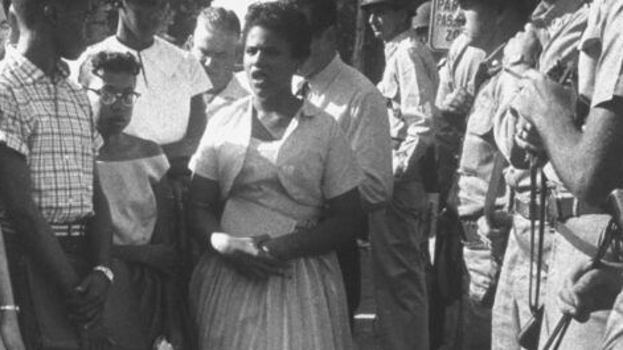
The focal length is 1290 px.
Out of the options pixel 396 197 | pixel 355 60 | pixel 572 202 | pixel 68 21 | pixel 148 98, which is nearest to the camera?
pixel 572 202

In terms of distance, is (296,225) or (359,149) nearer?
(296,225)

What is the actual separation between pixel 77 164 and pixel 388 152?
1.70 meters

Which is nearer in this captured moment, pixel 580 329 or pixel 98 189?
pixel 580 329

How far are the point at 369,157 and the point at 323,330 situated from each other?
112 cm

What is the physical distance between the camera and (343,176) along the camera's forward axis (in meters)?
5.14

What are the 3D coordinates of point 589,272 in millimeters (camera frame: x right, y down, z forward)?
(641, 226, 2955)

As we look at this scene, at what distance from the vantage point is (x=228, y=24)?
26.1 ft

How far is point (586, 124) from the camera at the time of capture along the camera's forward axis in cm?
287

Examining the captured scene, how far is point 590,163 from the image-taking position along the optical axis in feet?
9.26

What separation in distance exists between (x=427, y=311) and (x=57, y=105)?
3503 millimetres

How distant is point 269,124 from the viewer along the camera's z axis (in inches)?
203

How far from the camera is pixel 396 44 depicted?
9.73 meters

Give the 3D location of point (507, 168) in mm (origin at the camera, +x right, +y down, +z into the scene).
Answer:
(681, -23, 4469)

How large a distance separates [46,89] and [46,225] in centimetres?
52

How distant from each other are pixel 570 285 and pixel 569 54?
92 centimetres

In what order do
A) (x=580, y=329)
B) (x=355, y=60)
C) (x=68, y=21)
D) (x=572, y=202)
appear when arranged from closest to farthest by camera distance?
(x=580, y=329) < (x=572, y=202) < (x=68, y=21) < (x=355, y=60)

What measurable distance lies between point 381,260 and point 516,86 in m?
3.36

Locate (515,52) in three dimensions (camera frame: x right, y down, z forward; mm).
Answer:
(736, -444, 4636)

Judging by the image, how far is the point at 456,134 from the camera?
21.7 feet

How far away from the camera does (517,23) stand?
5.72 metres

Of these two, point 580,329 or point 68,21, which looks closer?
point 580,329

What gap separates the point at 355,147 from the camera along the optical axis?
20.0 ft
